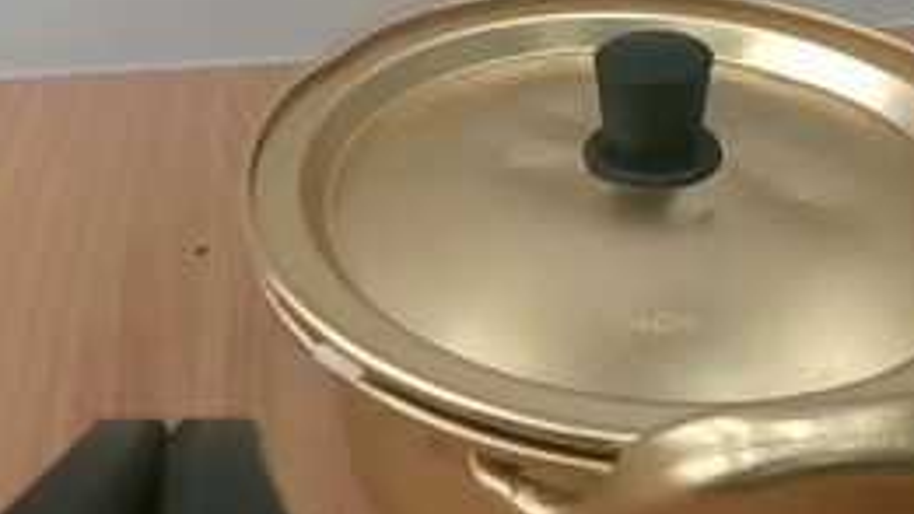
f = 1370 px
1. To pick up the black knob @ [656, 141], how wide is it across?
0.021 m
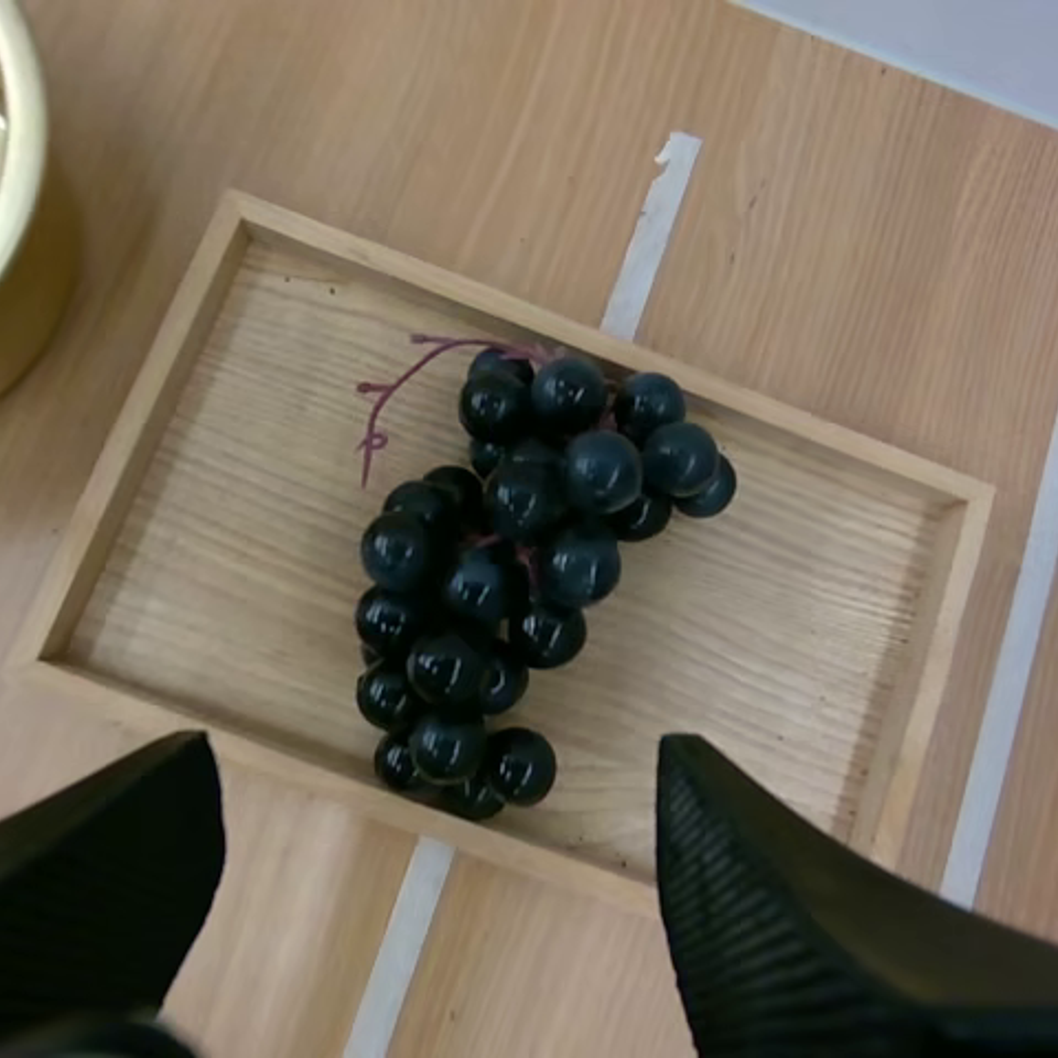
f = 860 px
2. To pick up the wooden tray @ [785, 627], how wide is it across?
0.158 m
